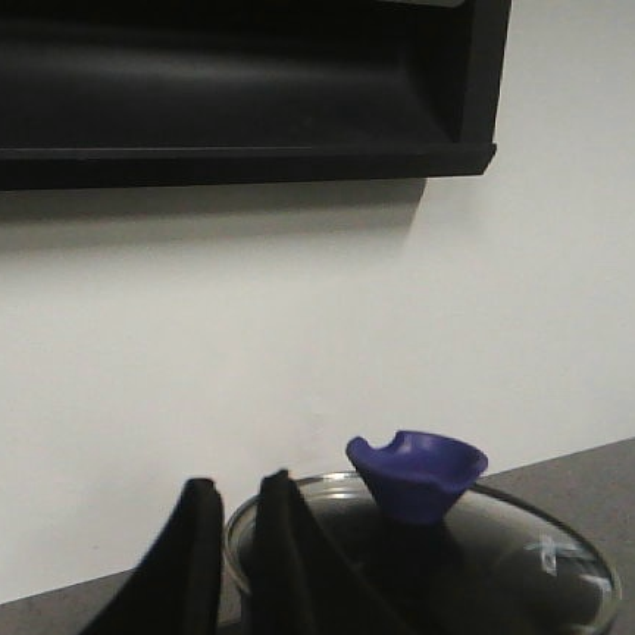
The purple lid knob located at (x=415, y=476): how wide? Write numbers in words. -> Five centimetres.
